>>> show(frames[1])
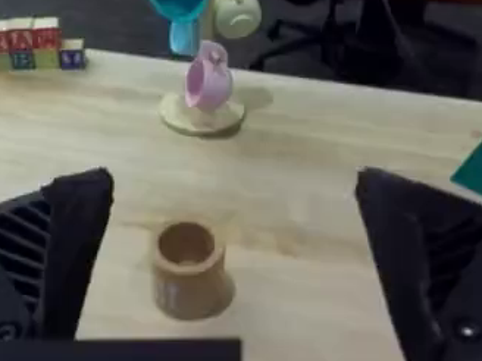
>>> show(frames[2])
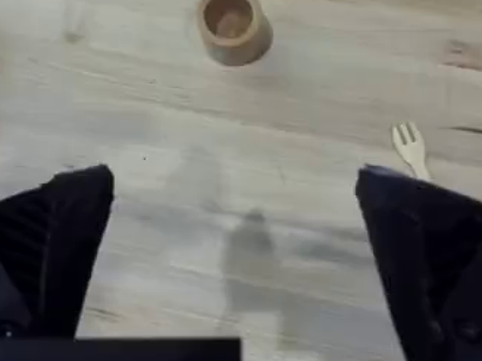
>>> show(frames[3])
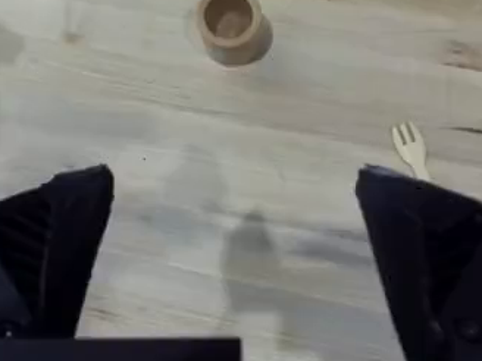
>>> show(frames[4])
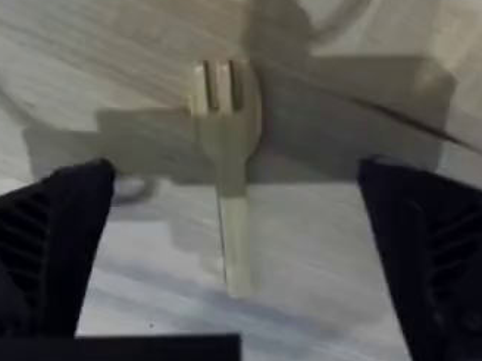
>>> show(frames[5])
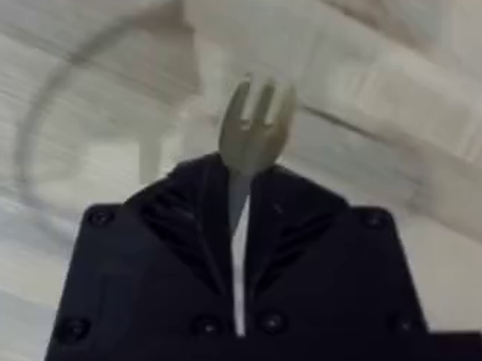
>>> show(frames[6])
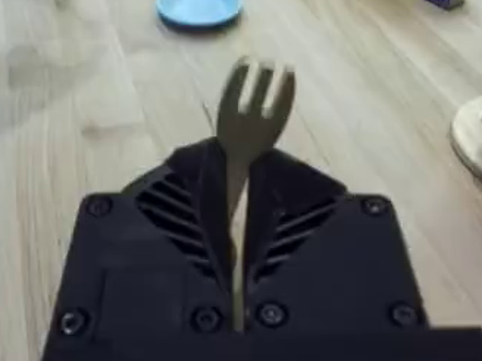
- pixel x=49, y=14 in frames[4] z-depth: 17 cm
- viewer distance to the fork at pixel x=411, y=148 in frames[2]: 50 cm
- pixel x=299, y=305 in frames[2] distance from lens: 50 cm
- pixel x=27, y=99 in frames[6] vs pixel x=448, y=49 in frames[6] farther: pixel x=448, y=49 in frames[6]
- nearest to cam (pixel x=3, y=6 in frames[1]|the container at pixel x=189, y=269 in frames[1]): the container at pixel x=189, y=269 in frames[1]
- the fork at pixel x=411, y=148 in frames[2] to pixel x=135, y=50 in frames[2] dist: 28 cm
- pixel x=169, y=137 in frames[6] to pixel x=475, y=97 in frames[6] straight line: 24 cm
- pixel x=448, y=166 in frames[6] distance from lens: 36 cm
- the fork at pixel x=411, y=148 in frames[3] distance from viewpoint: 50 cm
